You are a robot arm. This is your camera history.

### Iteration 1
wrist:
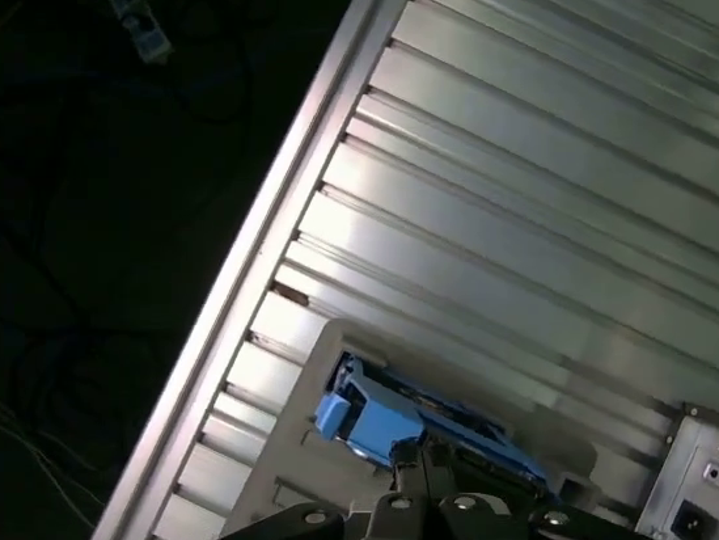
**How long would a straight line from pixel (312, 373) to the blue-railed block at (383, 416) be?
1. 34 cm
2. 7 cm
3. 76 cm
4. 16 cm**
4. 16 cm


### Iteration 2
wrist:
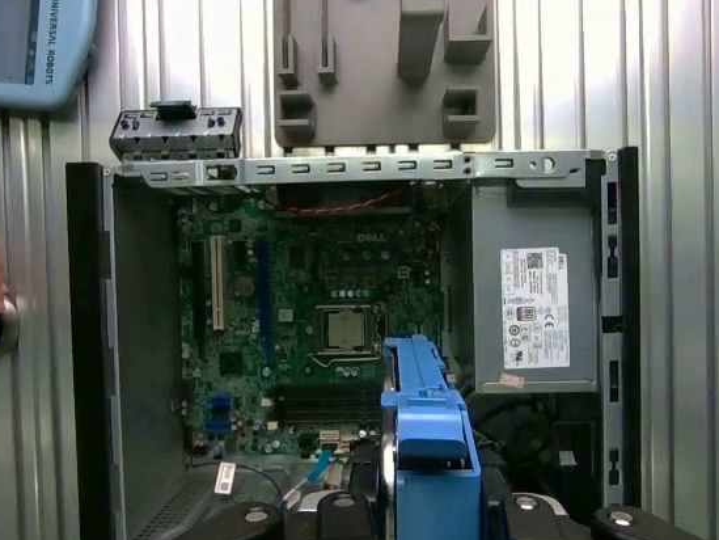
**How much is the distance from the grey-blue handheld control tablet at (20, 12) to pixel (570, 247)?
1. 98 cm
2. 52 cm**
2. 52 cm

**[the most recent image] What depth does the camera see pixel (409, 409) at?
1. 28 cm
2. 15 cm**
2. 15 cm

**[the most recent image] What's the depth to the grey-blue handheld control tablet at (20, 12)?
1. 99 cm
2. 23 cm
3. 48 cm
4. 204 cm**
3. 48 cm

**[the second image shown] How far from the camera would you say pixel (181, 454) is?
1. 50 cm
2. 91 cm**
1. 50 cm

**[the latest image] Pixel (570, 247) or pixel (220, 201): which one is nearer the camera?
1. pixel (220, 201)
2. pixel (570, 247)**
2. pixel (570, 247)

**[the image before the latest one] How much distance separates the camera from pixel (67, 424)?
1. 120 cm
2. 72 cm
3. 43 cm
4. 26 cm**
1. 120 cm

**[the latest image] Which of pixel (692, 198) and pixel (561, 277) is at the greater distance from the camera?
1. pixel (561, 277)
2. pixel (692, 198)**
2. pixel (692, 198)

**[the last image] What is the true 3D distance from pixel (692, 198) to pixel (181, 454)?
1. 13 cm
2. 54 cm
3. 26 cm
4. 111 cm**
2. 54 cm

